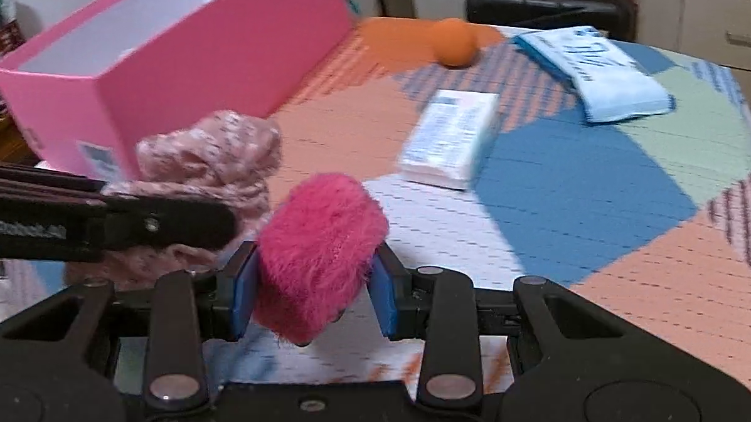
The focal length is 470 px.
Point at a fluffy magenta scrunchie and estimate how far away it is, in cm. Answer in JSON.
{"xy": [320, 252], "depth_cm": 13.2}
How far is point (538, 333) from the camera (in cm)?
6.7
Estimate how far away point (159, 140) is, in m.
0.193
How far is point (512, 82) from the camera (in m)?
0.334
